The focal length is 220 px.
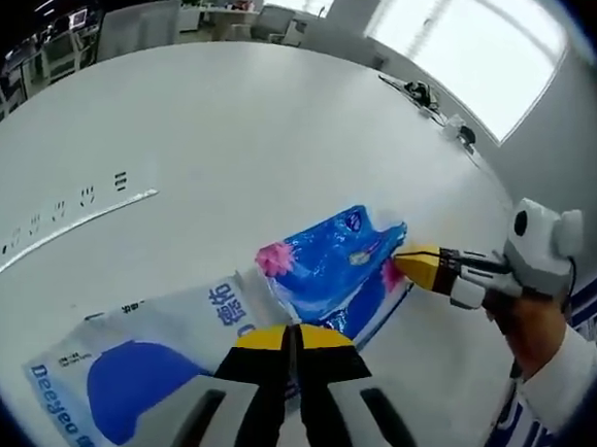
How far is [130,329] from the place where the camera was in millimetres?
97

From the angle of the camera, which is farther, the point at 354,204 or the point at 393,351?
the point at 354,204

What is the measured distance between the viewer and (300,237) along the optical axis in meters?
0.17

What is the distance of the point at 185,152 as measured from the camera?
20.4 centimetres

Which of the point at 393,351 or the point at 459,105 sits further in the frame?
the point at 459,105

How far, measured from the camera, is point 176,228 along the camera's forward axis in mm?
161

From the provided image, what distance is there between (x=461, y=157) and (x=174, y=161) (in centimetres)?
89.2

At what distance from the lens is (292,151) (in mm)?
259

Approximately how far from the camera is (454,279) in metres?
0.15

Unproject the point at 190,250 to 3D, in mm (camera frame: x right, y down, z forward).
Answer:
(-85, 21, 156)

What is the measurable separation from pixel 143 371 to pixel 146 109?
1.031ft

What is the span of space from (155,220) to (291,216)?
4.94 inches

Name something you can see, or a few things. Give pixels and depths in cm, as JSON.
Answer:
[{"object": "white pouch", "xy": [142, 360], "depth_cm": 9.0}, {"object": "printed bag", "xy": [333, 268], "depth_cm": 15.5}, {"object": "white table", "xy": [266, 118], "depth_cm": 28.3}]

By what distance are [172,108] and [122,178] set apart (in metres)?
0.14

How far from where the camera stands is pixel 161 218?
159 millimetres

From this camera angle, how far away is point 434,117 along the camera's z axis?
0.81 metres

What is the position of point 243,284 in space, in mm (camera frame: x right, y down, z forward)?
(-36, 40, 136)

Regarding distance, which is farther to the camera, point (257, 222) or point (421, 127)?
point (421, 127)
